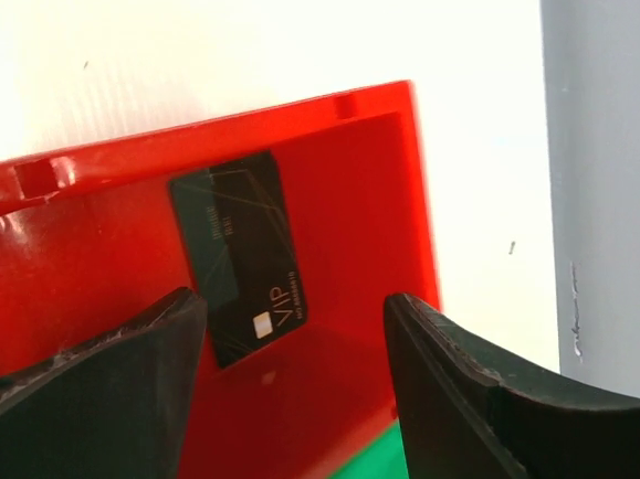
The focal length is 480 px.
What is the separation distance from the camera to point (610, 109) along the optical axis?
15.79 inches

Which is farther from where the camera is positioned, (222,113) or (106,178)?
(222,113)

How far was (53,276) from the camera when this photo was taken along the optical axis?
0.166 metres

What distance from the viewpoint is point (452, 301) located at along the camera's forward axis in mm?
335

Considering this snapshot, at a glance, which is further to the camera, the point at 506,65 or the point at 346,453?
the point at 506,65

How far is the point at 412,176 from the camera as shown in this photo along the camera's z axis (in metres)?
0.172

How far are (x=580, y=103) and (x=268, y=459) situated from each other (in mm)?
397

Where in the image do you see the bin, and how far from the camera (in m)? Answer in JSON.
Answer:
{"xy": [59, 255], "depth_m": 0.167}

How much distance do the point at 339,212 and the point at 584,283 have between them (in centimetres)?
36.0

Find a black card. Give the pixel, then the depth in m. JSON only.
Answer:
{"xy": [240, 259], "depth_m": 0.216}

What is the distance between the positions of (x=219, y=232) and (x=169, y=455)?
0.111 m

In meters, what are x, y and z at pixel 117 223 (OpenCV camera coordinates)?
(-0.078, -0.006, 0.180)

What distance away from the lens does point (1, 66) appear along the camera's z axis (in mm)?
152

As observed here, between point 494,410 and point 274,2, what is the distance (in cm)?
20.8

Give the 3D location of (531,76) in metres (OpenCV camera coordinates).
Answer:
(0.166, -0.128, 0.379)

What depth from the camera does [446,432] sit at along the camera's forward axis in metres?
0.091

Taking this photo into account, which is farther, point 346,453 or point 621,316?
point 621,316

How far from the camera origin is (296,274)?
0.236m

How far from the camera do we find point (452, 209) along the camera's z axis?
326 millimetres
